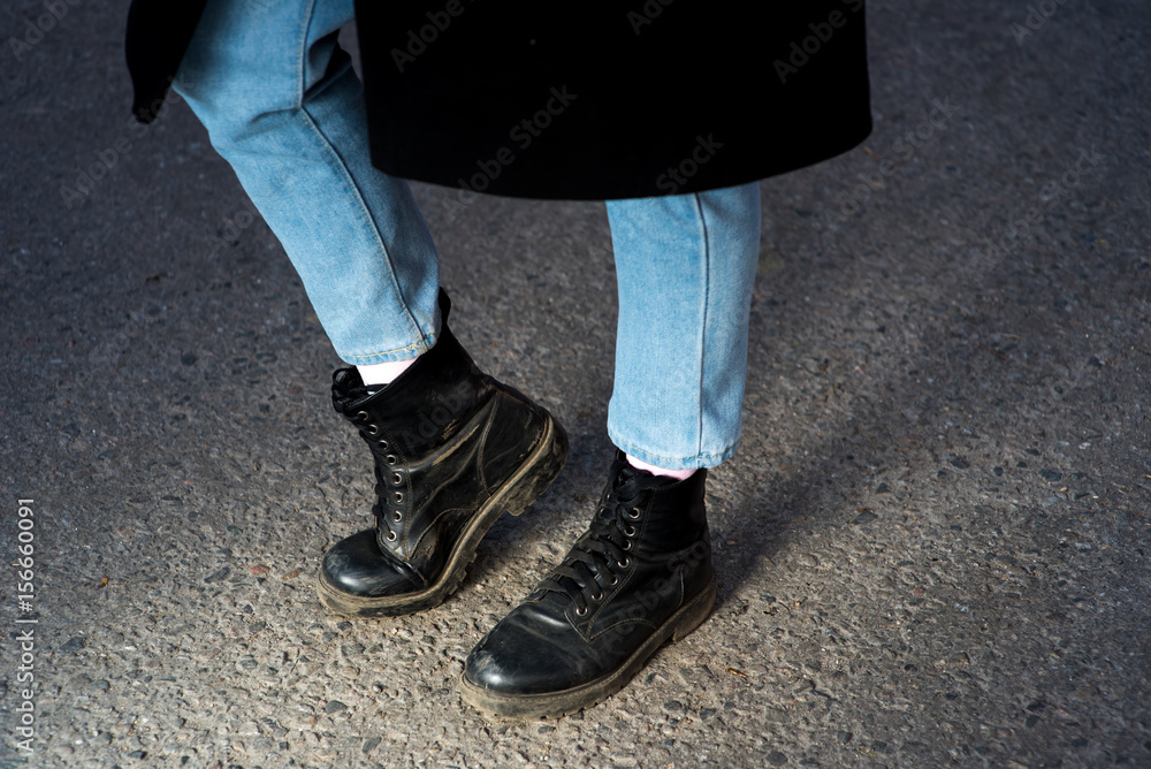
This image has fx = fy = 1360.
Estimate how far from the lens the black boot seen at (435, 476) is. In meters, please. approx. 1.253 meters
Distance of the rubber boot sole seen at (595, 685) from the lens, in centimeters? approx. 118.5 centimeters
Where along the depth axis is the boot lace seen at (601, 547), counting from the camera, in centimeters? approx. 120.8 centimeters
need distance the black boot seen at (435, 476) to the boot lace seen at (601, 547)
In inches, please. approx. 6.7 inches
